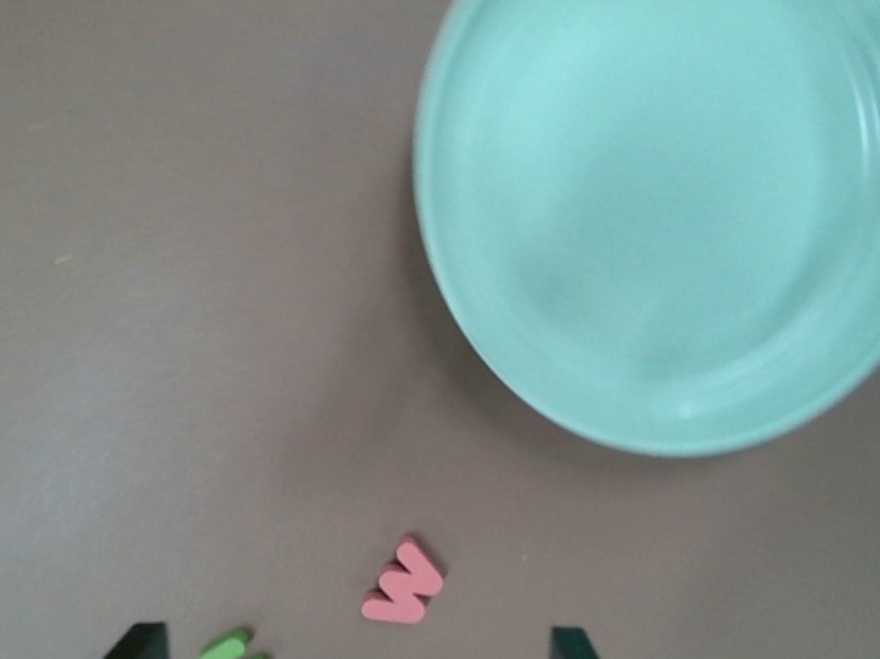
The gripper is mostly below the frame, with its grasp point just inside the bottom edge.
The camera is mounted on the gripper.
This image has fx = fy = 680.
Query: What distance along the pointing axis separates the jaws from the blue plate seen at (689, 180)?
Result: About 10.5 cm.
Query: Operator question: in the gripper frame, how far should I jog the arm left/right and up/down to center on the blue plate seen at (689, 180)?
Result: Right 11.7 cm; up 13.0 cm.
